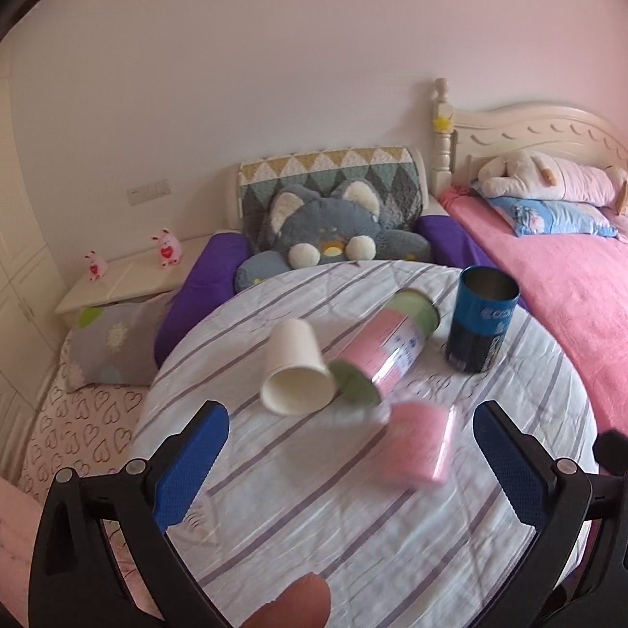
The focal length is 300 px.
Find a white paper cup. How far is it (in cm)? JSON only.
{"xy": [294, 370], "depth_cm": 28.7}
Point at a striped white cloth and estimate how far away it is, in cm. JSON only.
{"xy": [356, 507], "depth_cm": 22.6}
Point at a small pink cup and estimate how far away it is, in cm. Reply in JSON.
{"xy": [419, 447], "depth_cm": 21.7}
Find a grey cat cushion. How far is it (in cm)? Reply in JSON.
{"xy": [331, 232], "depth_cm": 92.5}
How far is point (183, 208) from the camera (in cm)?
116.2
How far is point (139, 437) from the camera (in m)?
0.277
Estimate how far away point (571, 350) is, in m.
0.530
